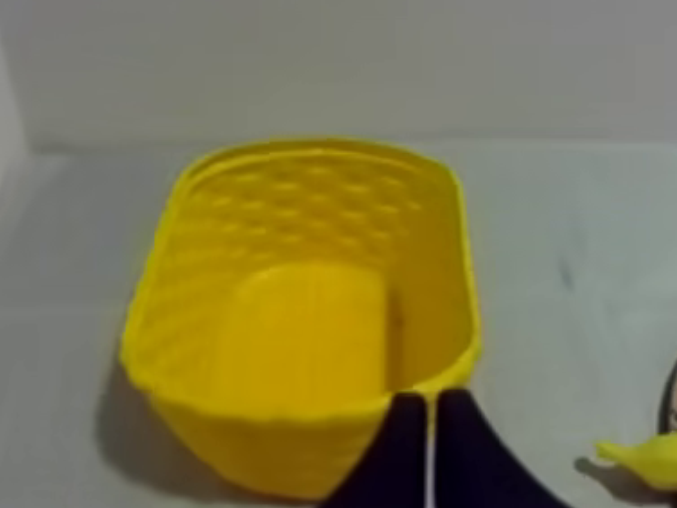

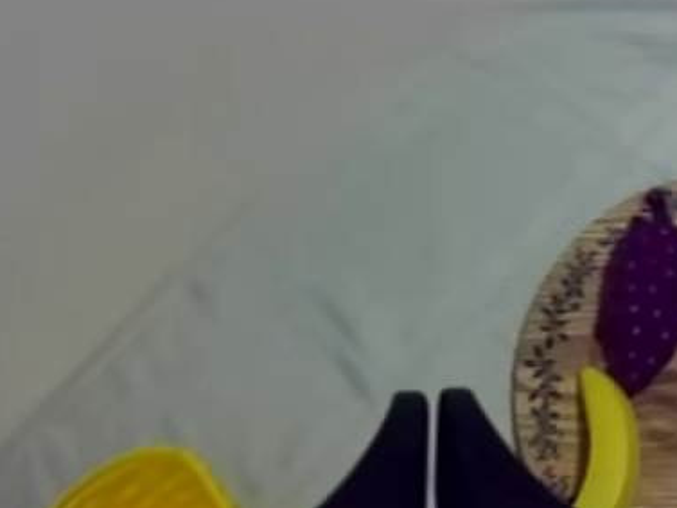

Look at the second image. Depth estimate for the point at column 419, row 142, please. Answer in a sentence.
From the lens, the point at column 419, row 142 is about 60.2 cm away.

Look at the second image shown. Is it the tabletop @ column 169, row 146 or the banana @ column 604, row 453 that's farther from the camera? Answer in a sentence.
Of the two, the tabletop @ column 169, row 146 and the banana @ column 604, row 453, the farther is the tabletop.

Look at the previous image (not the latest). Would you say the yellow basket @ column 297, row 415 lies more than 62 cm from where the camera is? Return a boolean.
False

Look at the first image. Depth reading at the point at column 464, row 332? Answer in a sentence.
Along the camera's viewing axis, the point at column 464, row 332 is 36.9 cm out.

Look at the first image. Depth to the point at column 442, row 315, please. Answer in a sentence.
The z-distance from the camera to the point at column 442, row 315 is 42.3 cm.

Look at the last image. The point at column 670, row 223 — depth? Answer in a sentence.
From the lens, the point at column 670, row 223 is about 43.2 cm away.

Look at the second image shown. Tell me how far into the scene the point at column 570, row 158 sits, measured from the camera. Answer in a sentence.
Measured from the camera, the point at column 570, row 158 is 54.5 cm away.

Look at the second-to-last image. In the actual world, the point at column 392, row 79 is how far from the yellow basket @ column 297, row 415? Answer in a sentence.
Taking depth into account, the point at column 392, row 79 and the yellow basket @ column 297, row 415 are 42.6 cm apart.

